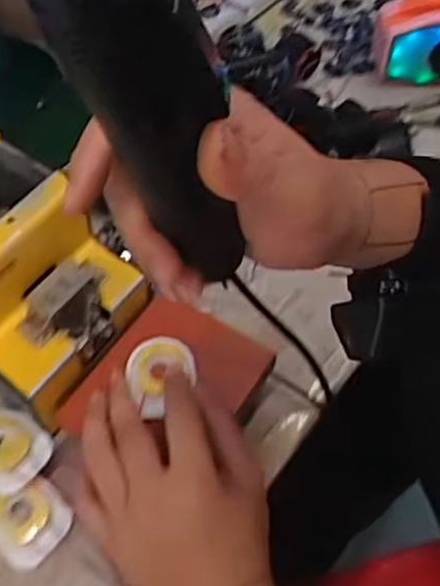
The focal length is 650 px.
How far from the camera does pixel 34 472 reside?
464 millimetres

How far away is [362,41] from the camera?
2.431 ft

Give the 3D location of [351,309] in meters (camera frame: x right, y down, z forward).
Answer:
(0.065, 0.007, 0.337)

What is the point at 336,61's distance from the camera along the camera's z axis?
2.328ft

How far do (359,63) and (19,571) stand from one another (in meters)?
0.594

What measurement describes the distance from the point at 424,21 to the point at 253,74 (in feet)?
0.595

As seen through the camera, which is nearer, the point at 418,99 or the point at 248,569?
the point at 248,569

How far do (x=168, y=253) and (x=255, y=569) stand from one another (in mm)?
229

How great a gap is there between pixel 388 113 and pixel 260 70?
143 millimetres

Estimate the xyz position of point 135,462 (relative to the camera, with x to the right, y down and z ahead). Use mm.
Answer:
(-55, 105, 424)

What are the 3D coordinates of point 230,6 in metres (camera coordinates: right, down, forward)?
(0.013, -0.336, 0.730)

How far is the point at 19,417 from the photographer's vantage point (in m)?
0.484

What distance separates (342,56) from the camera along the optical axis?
2.355ft

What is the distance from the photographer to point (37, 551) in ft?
1.482

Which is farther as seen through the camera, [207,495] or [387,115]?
[387,115]

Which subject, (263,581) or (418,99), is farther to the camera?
(418,99)

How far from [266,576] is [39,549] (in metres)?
0.154

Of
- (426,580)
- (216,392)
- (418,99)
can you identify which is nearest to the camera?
(216,392)

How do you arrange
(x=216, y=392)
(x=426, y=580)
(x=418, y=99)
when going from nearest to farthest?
1. (x=216, y=392)
2. (x=426, y=580)
3. (x=418, y=99)

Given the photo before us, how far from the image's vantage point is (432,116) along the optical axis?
0.666 meters

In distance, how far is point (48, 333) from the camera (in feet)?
1.478

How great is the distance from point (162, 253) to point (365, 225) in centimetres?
9.5

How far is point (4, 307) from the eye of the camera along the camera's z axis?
453mm
